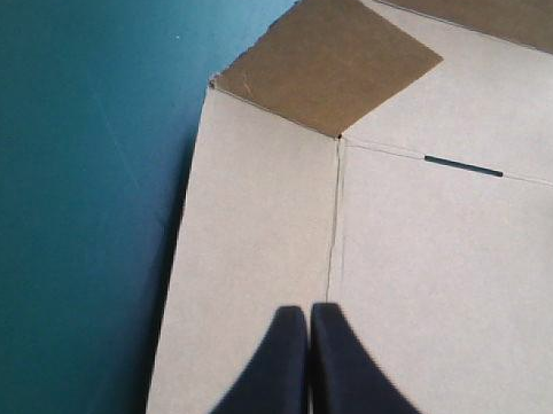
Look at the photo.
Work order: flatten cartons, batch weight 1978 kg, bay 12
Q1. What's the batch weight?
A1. 1978 kg

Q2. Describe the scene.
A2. A piece of creased, light brown cardboard lies on a dark teal surface, with a darker brown section near the top. A narrow slot cut in it shows something dark through it. Dark, tapered gripper fingers reach in from the bottom edge.

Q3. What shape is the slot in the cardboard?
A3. A long, thin rectangle

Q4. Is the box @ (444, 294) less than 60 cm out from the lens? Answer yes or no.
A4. Yes

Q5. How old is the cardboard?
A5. Can't tell from the photo

